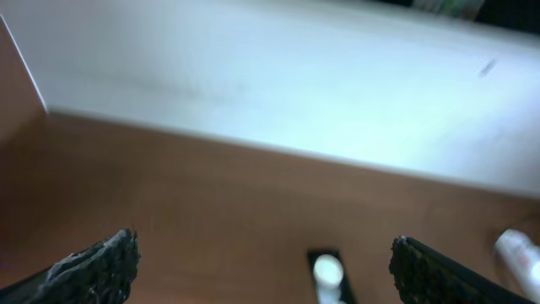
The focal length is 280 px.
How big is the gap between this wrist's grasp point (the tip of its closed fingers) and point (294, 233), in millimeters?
481

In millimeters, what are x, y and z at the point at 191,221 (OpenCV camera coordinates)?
(-155, 134, 534)

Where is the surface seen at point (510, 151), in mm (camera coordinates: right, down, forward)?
(610, -3, 690)

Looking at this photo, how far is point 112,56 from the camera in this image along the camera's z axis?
58.7 cm

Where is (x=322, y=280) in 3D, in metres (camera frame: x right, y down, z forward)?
(0.094, 0.230, 0.491)

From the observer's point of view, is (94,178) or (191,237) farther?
(94,178)

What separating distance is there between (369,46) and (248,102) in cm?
28.2

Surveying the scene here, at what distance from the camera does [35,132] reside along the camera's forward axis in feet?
2.050

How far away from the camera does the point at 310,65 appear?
566mm

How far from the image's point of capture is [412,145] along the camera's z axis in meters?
0.698

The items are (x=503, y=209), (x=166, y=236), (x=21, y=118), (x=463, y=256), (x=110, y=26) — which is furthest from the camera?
(x=503, y=209)

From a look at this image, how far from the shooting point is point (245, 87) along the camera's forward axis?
24.18 inches

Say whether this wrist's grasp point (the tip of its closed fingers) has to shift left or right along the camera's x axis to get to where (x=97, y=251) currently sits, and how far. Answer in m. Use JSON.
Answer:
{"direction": "left", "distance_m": 0.048}

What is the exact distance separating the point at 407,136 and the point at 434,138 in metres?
0.066

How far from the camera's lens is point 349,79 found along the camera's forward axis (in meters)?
0.583

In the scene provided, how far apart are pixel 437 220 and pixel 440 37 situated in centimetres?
41.0

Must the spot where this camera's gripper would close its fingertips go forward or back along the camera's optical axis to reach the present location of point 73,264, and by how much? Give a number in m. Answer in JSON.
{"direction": "back", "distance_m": 0.026}

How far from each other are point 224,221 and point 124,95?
39.2 cm

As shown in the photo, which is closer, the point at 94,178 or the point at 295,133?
the point at 94,178

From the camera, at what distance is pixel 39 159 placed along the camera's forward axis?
0.574 meters

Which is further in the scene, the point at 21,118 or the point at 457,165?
the point at 457,165

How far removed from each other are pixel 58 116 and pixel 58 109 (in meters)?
0.029

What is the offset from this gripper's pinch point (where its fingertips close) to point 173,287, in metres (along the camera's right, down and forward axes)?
(-0.158, 0.186, 0.349)

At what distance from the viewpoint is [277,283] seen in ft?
1.572

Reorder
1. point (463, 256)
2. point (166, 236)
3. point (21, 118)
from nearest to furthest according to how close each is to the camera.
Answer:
1. point (166, 236)
2. point (463, 256)
3. point (21, 118)

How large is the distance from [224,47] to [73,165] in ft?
1.327

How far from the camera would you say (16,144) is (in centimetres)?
59.1
